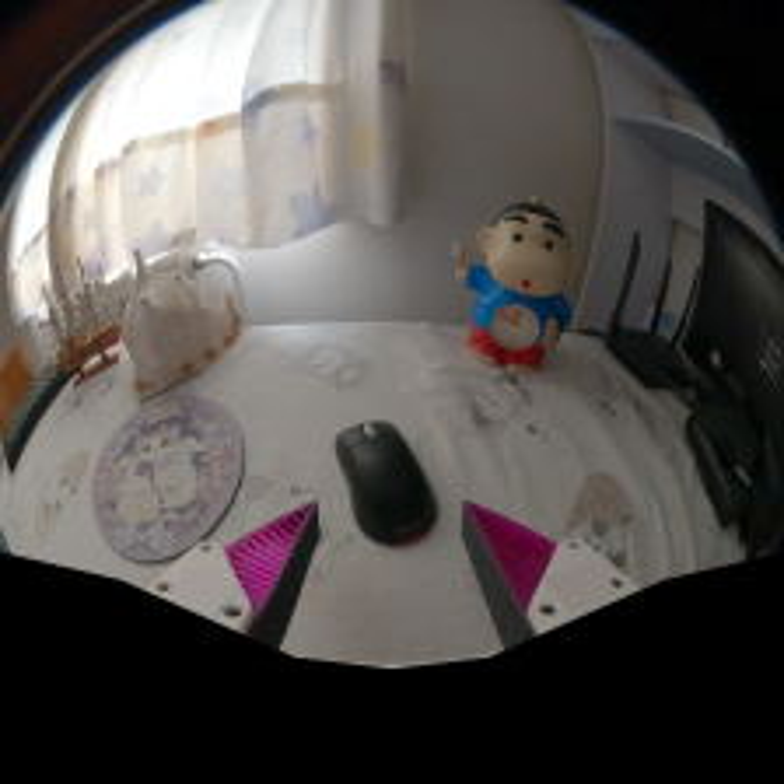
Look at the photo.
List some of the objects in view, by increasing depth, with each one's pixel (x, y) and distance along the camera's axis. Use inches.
- black computer mouse: [393, 502]; 8.9 in
- round mouse pad: [169, 474]; 9.6 in
- cartoon boy figurine clock: [523, 313]; 13.5 in

